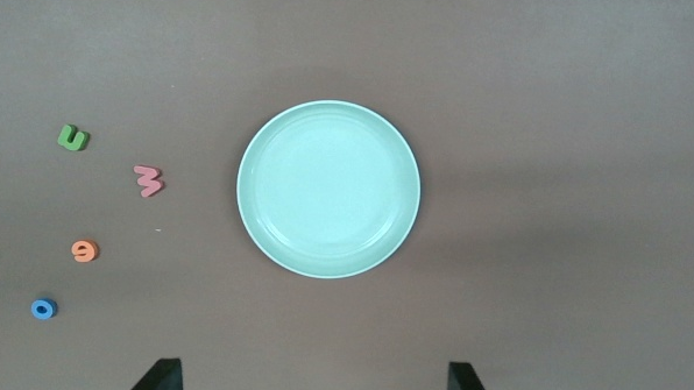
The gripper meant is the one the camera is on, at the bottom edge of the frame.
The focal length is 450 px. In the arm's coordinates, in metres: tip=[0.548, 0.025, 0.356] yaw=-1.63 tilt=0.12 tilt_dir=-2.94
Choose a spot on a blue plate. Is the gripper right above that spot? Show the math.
Blue plate: pixel (328, 183)
Going straight down, the gripper lands at: (325, 187)
Offset right in the image ≈ 0.004 m
Offset up in the image ≈ 0.004 m
Image right, in the arm's axes = (cos(yaw), sin(yaw)) = (cos(-1.63), sin(-1.63)) = (-0.059, -0.998)
Image up, in the arm's axes = (-sin(yaw), cos(yaw)) = (0.998, -0.059)
Move = offset right * image right + offset up * image up = 0.004 * (-0.059, -0.998) + 0.004 * (0.998, -0.059) = (0.004, -0.004) m
Target = tip + move = (0.548, 0.025) + (0.004, -0.004) = (0.552, 0.021) m
Length of the move = sqrt(0.004^2 + (-0.004)^2) = 0.006 m
Lined up (within 0.02 m)? 0.006 < 0.02, so yes
